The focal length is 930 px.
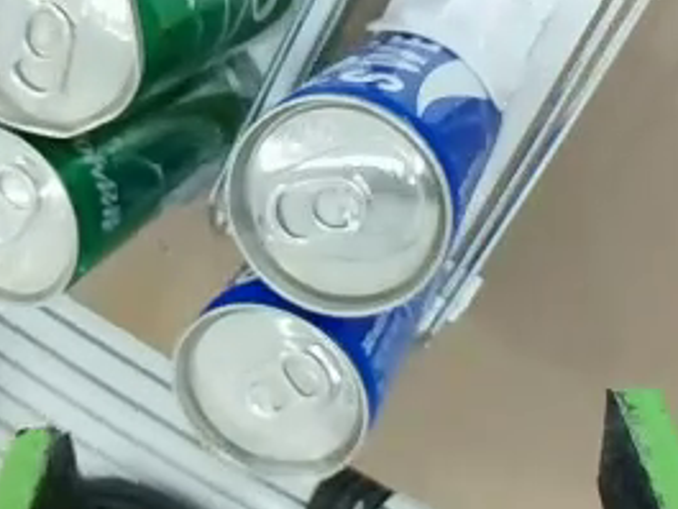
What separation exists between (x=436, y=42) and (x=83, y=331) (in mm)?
416

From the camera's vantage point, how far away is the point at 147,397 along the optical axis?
2.015 feet

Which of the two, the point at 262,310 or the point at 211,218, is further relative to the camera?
the point at 211,218

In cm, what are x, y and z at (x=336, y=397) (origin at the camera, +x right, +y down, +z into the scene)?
(-0.1, 3.5, 22.4)

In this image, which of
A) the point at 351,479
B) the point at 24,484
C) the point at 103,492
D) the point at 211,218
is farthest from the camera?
the point at 103,492

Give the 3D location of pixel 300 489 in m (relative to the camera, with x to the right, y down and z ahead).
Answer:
(-0.026, 0.156, 0.608)

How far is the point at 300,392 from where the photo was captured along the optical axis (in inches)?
8.88

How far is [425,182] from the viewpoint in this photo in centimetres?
19.6

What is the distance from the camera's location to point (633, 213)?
1.072 feet

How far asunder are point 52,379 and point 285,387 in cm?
45.3

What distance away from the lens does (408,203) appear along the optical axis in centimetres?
19.8

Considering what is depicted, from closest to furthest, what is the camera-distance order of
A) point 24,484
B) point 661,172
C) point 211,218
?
point 24,484 < point 661,172 < point 211,218

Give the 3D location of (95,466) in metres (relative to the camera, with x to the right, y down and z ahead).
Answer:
(-0.178, 0.156, 0.657)

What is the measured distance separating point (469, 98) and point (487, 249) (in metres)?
0.121

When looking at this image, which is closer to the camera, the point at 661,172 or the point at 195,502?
the point at 661,172

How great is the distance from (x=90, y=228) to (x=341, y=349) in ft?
0.231

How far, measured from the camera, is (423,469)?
39.6 centimetres

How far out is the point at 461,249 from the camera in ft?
1.135

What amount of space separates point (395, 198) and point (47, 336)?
0.475 metres

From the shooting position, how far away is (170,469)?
0.636 m

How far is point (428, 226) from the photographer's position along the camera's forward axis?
199 millimetres

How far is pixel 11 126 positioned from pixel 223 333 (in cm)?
7.3
